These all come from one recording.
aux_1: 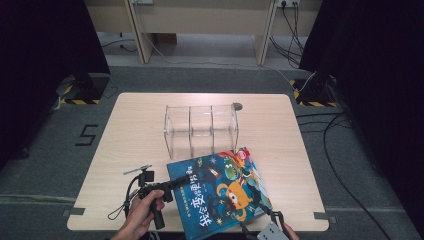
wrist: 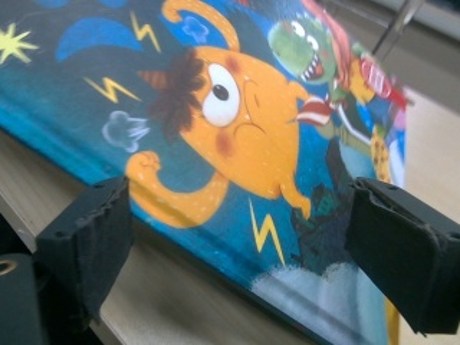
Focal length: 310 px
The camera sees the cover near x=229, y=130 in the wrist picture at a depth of 6 in.
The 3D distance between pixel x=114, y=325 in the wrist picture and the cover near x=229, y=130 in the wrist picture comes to 4 in.
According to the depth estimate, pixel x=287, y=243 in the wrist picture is 5 in from the camera.
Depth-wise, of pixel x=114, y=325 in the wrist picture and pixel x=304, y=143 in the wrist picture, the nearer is pixel x=114, y=325 in the wrist picture.
